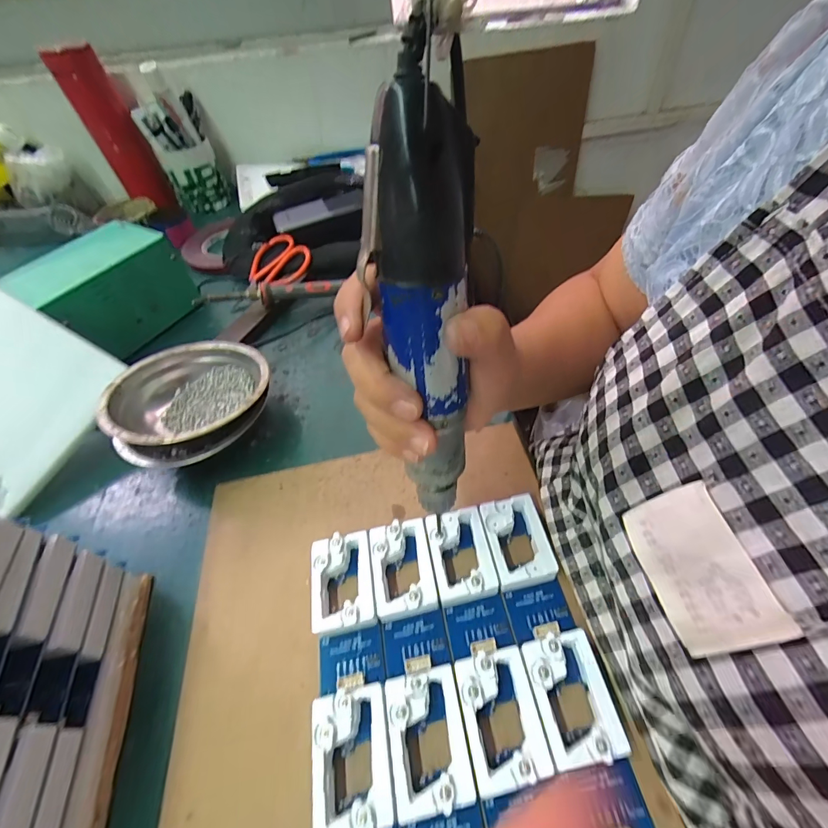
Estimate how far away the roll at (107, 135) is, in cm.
59.7
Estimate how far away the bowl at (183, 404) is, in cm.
36.8
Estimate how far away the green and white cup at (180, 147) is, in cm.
61.0
